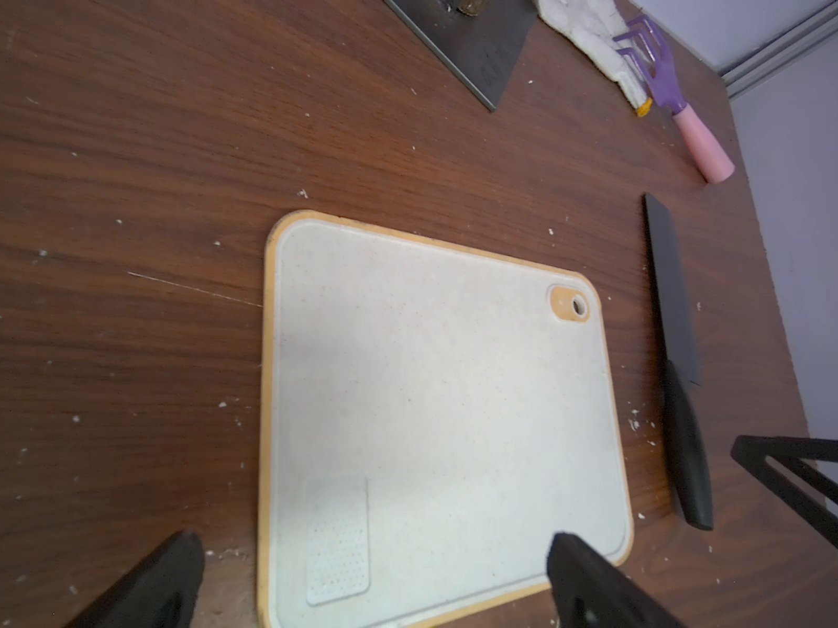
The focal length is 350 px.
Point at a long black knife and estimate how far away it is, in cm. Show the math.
Position in the image: (679, 360)
Endpoints: (663, 205), (693, 526)
Size in the image = √((693 − 663)² + (526 − 205)²) = 322 px
Actual size ≈ 28.5 cm
Distance from the camera = focal length × actual size / size in the image = 350 × 28.5 / 322 = 31.0 cm
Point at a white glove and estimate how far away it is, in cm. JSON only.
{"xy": [595, 35], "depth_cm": 34.4}
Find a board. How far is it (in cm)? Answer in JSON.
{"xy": [441, 437], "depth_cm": 19.7}
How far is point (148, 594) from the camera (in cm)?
7.0
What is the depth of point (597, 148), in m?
0.33
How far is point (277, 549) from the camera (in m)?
0.15
